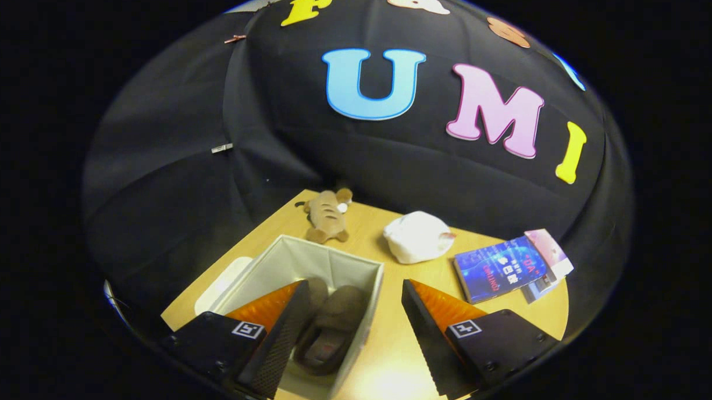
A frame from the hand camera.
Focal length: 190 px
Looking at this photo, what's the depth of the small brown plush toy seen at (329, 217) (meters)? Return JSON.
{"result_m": 0.540}
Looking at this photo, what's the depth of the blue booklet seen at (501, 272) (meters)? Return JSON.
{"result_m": 0.345}
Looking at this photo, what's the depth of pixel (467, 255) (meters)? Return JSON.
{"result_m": 0.433}
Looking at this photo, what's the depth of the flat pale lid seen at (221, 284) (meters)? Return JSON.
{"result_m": 0.334}
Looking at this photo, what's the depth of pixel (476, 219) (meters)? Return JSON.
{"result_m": 0.622}
